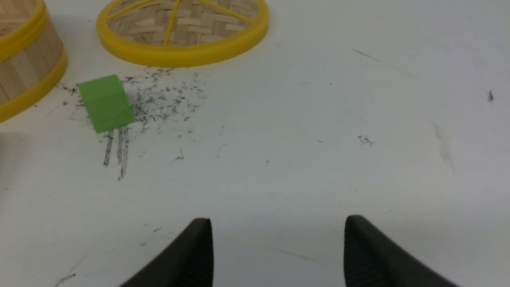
1. would the green cube at (105,103) be more than 3 inches across
(yes/no)
no
2. the green cube at (105,103) or the flat woven lid at (183,28) nearer to camera
the green cube
